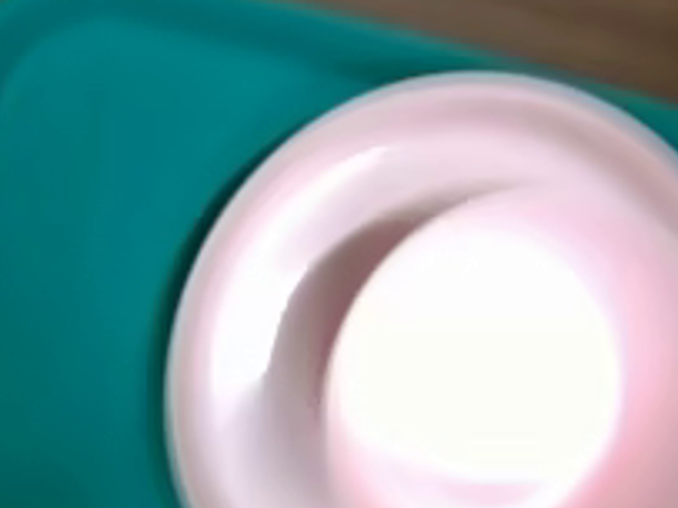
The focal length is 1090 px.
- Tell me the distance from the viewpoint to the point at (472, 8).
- The depth at the point at (472, 8) is 36.9 centimeters.
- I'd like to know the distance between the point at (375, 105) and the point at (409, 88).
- A straight line from the point at (375, 105) to the point at (409, 88) would be 1.1 centimeters long.
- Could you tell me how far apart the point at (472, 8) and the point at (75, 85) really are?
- A straight line from the point at (472, 8) to the point at (75, 85) would be 12.9 centimeters long.
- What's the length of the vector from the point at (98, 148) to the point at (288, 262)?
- The distance separating the point at (98, 148) and the point at (288, 262) is roughly 6.7 centimeters.
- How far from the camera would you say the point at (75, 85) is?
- The camera is separated from the point at (75, 85) by 32.8 centimeters.
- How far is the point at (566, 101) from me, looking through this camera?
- The photo places the point at (566, 101) at a depth of 34.6 centimeters.
